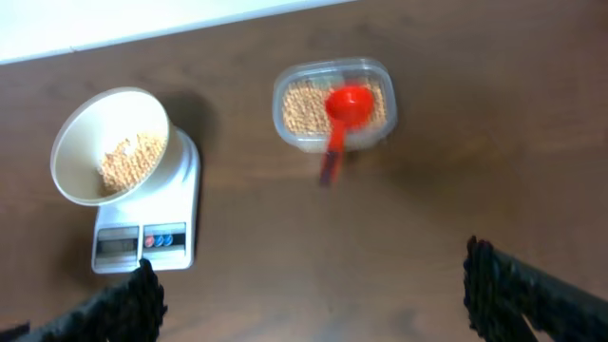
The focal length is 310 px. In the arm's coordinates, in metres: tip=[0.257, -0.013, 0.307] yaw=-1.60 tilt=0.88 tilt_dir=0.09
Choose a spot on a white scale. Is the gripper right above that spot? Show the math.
White scale: at (146, 226)
Going straight down, the gripper lands at: (338, 307)
Error right in the picture ≈ -0.266 m
Error up in the picture ≈ 0.104 m
Picture right, in the arm's axes = (cos(yaw), sin(yaw)) = (cos(-1.60), sin(-1.60)) = (-0.029, -1.000)
Picture up, in the arm's axes = (-sin(yaw), cos(yaw)) = (1.000, -0.029)
Move = error right · picture right + error up · picture up = -0.266 · (-0.029, -1.000) + 0.104 · (1.000, -0.029) = (0.112, 0.263) m
Goal = tip + move = (0.257, -0.013) + (0.112, 0.263) = (0.369, 0.250) m
Length of the move = √(0.112² + 0.263²) = 0.286 m
Lined up (within 0.02 m)? 0.286 ≥ 0.02, so no
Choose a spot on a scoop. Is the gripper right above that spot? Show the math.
Scoop: at (349, 103)
Going straight down, the gripper lands at: (338, 307)
Error right in the picture ≈ 0.029 m
Error up in the picture ≈ 0.254 m
Picture right, in the arm's axes = (cos(yaw), sin(yaw)) = (cos(-1.60), sin(-1.60)) = (-0.029, -1.000)
Picture up, in the arm's axes = (-sin(yaw), cos(yaw)) = (1.000, -0.029)
Move = error right · picture right + error up · picture up = 0.029 · (-0.029, -1.000) + 0.254 · (1.000, -0.029) = (0.253, -0.036) m
Goal = tip + move = (0.257, -0.013) + (0.253, -0.036) = (0.510, -0.049) m
Length of the move = √(0.253² + (-0.036)²) = 0.256 m
Lined up (within 0.02 m)? 0.256 ≥ 0.02, so no
